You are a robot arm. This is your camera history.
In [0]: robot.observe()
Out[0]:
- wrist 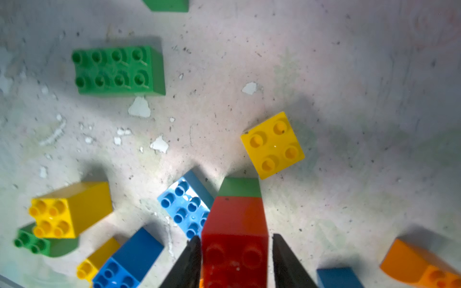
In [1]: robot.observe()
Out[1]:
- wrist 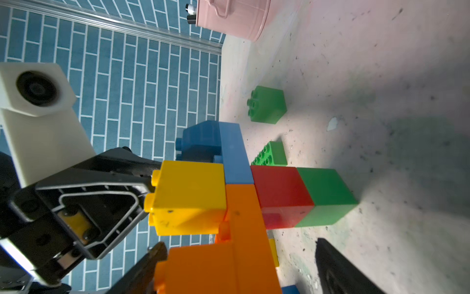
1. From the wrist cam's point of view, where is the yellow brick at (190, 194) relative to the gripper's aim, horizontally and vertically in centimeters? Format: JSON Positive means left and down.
{"left_cm": 2.7, "down_cm": -2.8}
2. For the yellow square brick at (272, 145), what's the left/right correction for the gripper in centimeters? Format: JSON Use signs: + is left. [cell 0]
{"left_cm": -2.5}
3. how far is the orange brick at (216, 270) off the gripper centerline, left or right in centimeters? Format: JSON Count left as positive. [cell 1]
{"left_cm": 0.9}
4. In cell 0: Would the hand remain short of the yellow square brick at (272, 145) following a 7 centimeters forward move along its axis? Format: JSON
{"result": false}
